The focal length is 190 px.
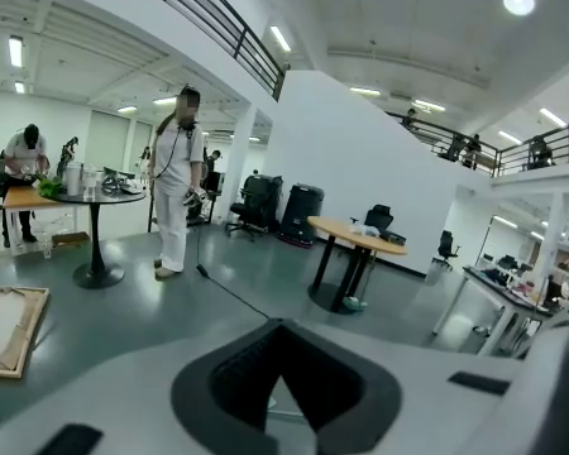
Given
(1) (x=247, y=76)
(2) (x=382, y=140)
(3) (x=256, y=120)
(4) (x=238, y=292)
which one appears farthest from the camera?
(3) (x=256, y=120)

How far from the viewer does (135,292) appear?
3.834 feet

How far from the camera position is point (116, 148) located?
3910 millimetres

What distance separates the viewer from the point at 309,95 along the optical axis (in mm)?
3340

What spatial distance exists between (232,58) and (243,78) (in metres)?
0.411

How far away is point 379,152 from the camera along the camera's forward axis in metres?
3.156

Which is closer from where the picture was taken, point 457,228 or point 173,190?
point 173,190

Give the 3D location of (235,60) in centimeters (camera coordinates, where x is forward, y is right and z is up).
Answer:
(230.1, -74.2, 255.6)

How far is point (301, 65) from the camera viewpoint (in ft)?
12.835

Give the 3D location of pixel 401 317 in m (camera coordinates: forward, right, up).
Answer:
(1.739, 1.243, -0.966)

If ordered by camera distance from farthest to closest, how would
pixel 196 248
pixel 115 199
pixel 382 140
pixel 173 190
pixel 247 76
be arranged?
pixel 382 140 → pixel 247 76 → pixel 196 248 → pixel 173 190 → pixel 115 199

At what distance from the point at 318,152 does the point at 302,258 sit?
2.063 meters

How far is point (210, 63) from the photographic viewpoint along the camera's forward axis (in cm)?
198.6

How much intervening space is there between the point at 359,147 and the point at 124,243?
3886mm

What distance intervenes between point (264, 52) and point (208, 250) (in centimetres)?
375.0

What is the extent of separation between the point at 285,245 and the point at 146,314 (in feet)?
7.615

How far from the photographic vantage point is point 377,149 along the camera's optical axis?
10.378 ft

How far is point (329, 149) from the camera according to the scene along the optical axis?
3.412 metres

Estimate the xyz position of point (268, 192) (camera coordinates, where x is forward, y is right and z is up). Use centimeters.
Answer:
(314.6, -26.4, 58.3)

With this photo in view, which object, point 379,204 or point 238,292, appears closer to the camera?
point 238,292

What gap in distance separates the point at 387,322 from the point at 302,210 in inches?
84.20

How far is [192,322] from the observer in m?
1.109

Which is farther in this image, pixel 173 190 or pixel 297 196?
pixel 297 196
